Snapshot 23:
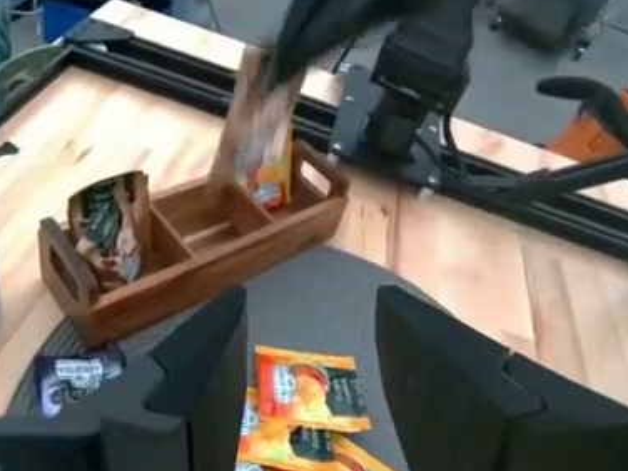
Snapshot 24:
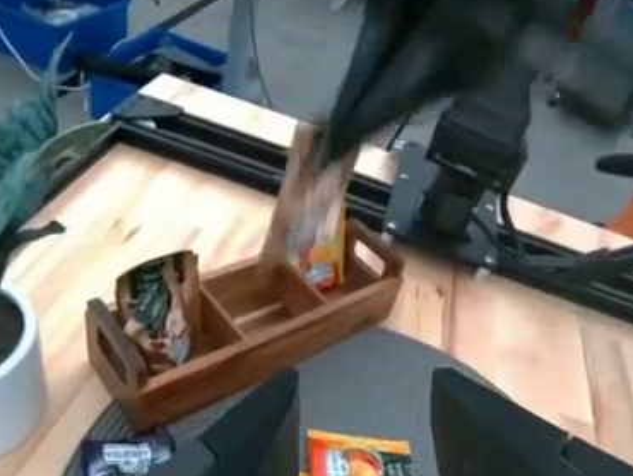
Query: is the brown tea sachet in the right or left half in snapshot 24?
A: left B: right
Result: A
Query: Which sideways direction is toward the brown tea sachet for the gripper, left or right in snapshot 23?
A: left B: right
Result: A
